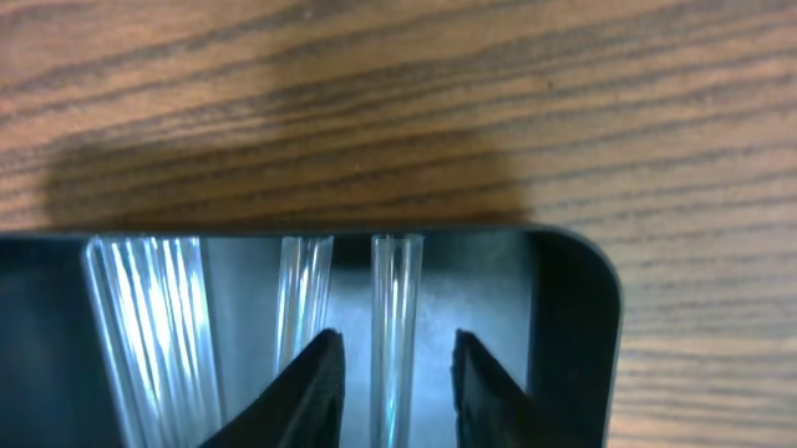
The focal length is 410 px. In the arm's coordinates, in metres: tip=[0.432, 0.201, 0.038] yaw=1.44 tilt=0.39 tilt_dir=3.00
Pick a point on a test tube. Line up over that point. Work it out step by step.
Test tube: at (396, 250)
Where the gripper would land: (409, 279)
Gap right in the image ≈ -0.005 m
Gap up in the image ≈ 0.012 m
Image right, in the arm's axes = (cos(yaw), sin(yaw)) = (cos(1.44), sin(1.44)) = (0.130, 0.991)
Image up, in the arm's axes = (-sin(yaw), cos(yaw)) = (-0.991, 0.130)
Move = gap right × image right + gap up × image up = -0.005 × (0.130, 0.991) + 0.012 × (-0.991, 0.130) = (-0.013, -0.003) m
New position = tip + move = (0.432, 0.201) + (-0.013, -0.003) = (0.419, 0.198) m
Length of the move = √((-0.013)² + (-0.003)²) = 0.013 m
Lined up to begin with (within 0.02 m)? 0.013 < 0.02, so yes
